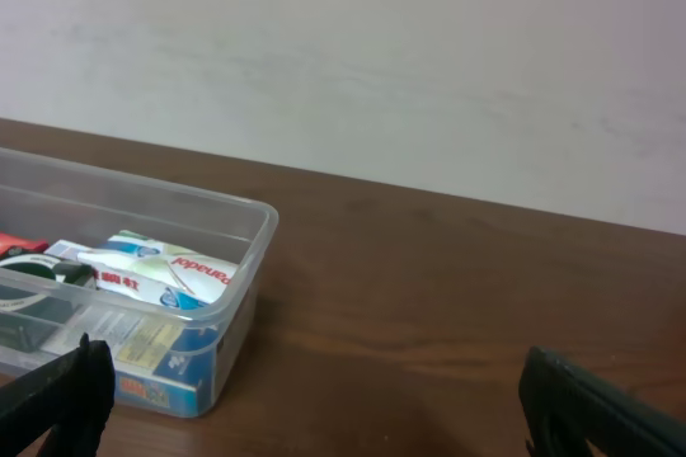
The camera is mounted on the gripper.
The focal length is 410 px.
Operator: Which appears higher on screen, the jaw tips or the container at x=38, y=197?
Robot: The container at x=38, y=197
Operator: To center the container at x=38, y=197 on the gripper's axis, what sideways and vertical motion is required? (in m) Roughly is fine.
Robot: Left 0.24 metres, down 0.05 metres
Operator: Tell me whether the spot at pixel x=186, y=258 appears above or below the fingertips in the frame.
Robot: Above
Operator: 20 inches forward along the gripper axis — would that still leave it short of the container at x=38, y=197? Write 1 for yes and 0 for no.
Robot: 0
